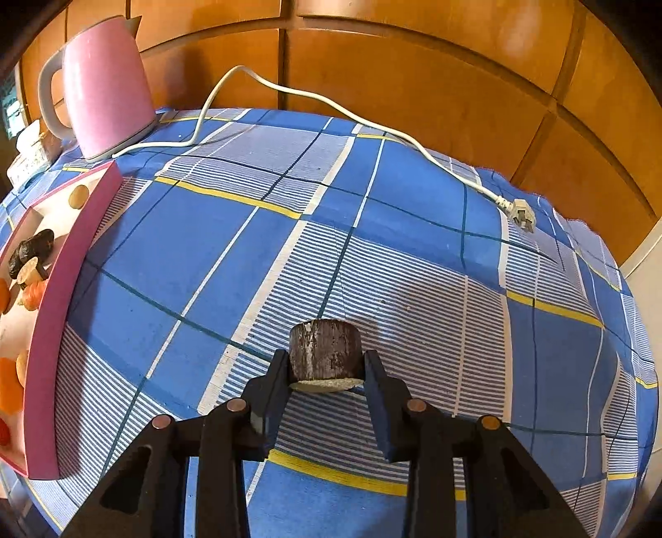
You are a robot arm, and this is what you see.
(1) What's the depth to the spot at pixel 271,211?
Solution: about 193 millimeters
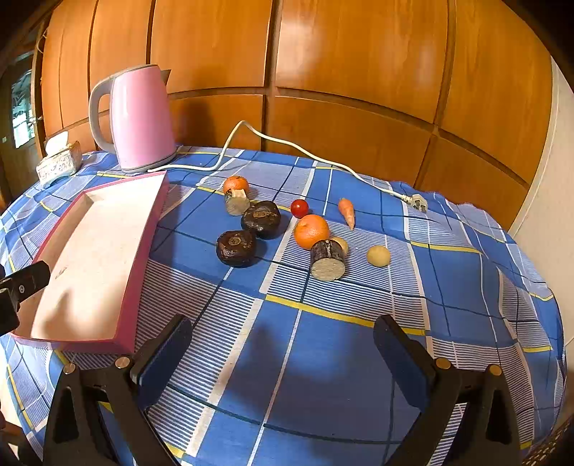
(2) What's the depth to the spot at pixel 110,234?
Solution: about 234 millimeters
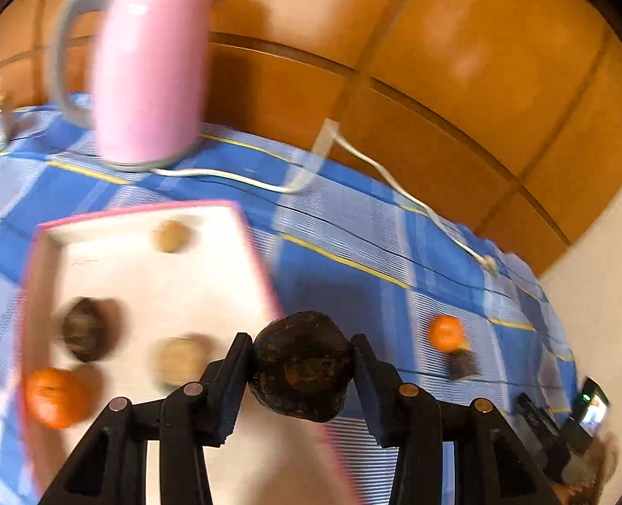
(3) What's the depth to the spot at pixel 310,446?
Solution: about 138 millimeters
